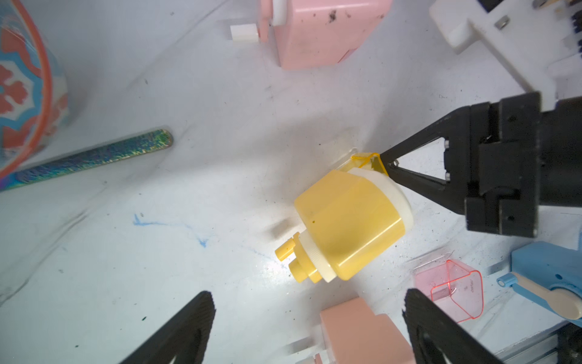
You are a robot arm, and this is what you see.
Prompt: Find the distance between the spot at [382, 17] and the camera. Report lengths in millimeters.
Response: 121 millimetres

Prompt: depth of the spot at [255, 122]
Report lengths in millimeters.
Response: 176 millimetres

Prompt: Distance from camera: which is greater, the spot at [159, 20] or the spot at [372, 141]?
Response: the spot at [372, 141]

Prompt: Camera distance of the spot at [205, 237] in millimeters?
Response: 181 millimetres

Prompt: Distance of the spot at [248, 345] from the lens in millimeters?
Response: 206 millimetres

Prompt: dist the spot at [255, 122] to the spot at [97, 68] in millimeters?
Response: 116 millimetres

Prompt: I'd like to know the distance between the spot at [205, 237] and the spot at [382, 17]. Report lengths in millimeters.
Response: 200 millimetres

